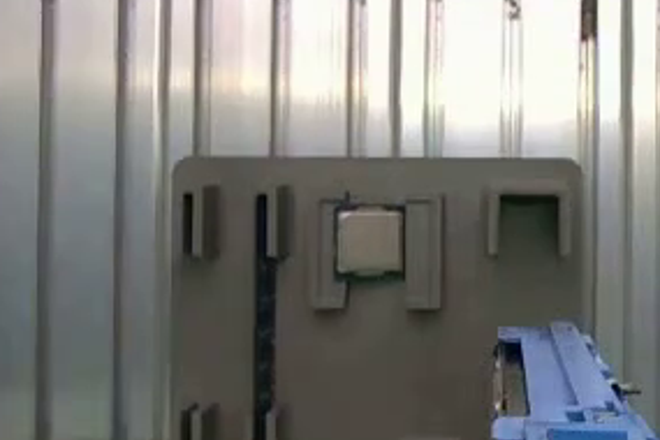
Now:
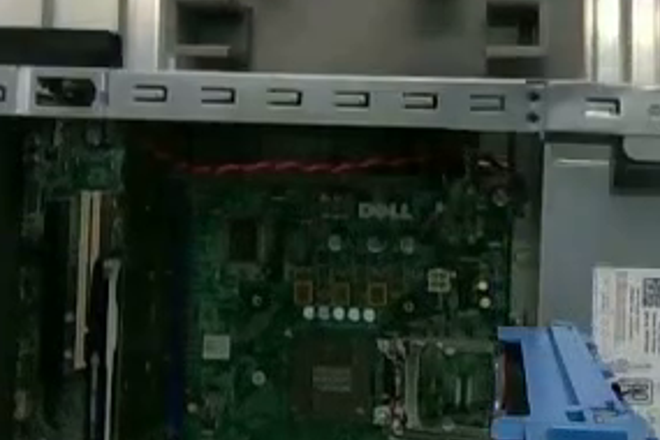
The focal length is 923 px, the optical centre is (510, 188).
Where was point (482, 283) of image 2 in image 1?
out of view
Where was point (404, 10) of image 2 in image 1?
out of view
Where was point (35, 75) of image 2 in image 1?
out of view
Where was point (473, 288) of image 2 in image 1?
out of view
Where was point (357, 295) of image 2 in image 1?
out of view
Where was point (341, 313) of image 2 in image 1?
out of view
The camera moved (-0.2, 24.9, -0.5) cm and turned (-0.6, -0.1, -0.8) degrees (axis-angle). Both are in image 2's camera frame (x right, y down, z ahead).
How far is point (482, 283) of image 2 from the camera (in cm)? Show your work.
In image 1: out of view, so can't triangulate
Depth by eye ≈ 44.2 cm
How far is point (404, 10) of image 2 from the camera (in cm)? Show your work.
In image 1: out of view, so can't triangulate
Depth by eye ≈ 46.5 cm
